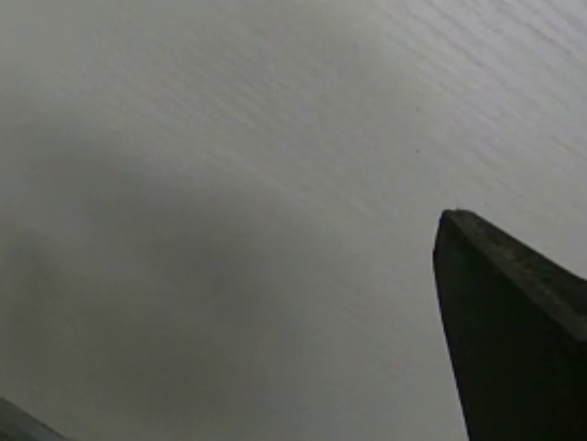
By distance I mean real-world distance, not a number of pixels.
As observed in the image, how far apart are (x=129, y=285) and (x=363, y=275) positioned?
0.07 meters

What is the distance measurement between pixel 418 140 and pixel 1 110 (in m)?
0.12

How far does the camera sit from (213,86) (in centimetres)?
23.2

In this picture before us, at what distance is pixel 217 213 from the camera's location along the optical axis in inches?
9.50

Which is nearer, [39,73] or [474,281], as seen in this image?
[474,281]

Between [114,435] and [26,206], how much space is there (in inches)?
2.93

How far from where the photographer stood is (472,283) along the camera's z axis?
0.13 metres

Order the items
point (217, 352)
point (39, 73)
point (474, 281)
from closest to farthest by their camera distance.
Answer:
point (474, 281)
point (39, 73)
point (217, 352)

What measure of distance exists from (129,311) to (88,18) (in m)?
0.09

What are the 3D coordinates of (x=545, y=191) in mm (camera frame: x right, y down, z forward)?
(70, -9, 242)

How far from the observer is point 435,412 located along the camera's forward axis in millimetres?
258

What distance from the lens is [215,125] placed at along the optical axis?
0.772 ft

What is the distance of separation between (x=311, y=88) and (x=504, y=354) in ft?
0.43

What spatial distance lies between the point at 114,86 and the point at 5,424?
11.0 cm

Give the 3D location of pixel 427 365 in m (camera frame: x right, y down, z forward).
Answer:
(0.038, 0.041, 0.254)

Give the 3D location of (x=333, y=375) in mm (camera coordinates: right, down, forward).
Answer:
(11, 45, 254)

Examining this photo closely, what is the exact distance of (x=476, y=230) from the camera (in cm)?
13.4

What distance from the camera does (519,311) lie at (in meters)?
0.11

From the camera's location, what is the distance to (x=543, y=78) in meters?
0.23

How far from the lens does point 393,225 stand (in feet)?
0.80

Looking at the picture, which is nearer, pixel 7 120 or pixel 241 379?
pixel 7 120

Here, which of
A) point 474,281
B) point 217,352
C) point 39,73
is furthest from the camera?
point 217,352

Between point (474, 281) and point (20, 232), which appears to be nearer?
point (474, 281)
